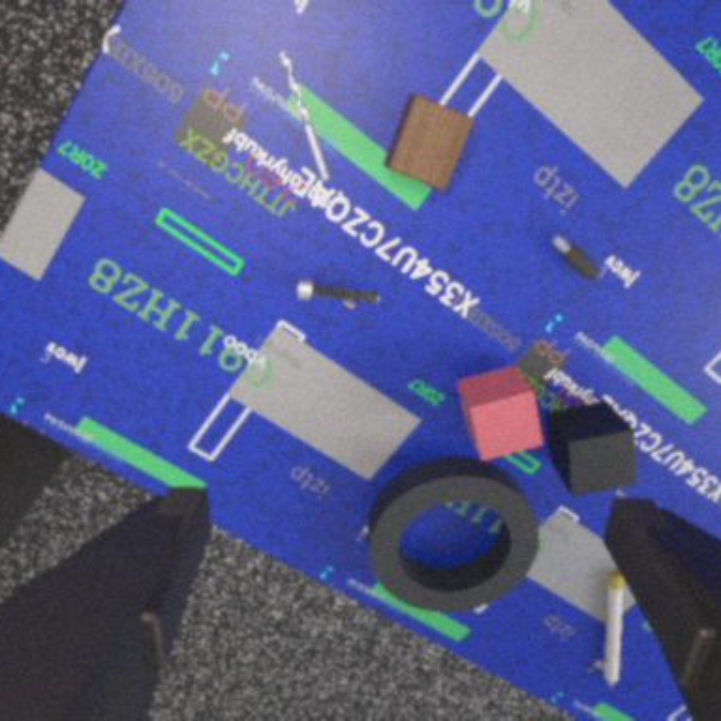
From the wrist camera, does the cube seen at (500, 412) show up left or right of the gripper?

Right, judging by the image.

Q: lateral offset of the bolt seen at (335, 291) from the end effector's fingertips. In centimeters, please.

2.1 cm left, more or less.

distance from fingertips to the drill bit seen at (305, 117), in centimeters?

Close to 25.4 cm.

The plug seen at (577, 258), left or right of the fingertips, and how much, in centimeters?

Maybe 11.4 cm right.

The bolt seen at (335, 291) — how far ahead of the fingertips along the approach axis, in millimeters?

About 240 mm, forward only.

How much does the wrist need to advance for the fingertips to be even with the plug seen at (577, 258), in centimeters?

Still 24.7 cm.

